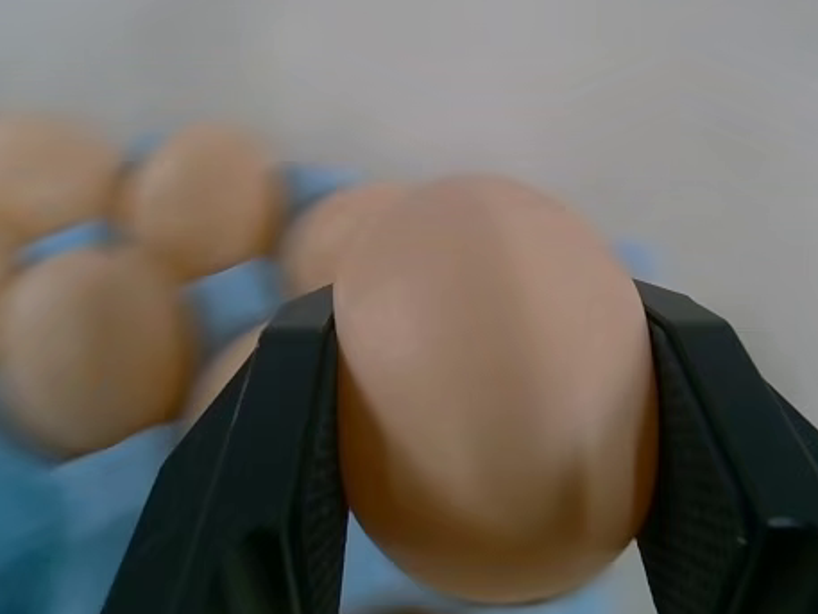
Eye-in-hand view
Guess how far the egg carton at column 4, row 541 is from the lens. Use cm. ~14.3 cm
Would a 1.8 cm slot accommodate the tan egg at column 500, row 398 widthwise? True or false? False
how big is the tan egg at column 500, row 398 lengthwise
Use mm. ~47 mm
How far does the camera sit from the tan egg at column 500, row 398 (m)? ~0.068 m
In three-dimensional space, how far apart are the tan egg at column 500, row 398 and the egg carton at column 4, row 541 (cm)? ~13.0 cm
